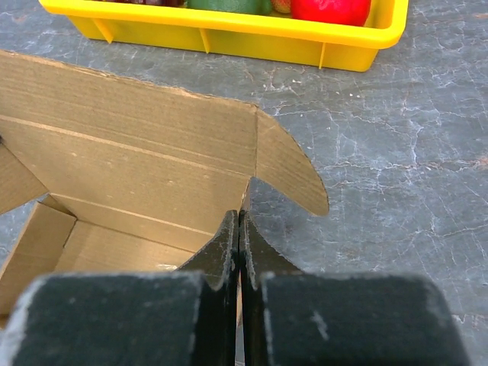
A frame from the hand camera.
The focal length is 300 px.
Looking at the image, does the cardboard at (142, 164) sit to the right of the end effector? no
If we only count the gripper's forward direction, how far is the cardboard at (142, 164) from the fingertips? 36 millimetres
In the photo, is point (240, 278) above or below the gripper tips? below
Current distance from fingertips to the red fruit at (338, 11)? 228 millimetres
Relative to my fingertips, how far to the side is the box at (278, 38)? right 40 millimetres
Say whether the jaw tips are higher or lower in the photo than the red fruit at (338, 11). lower
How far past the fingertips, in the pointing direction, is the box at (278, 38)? 209 millimetres
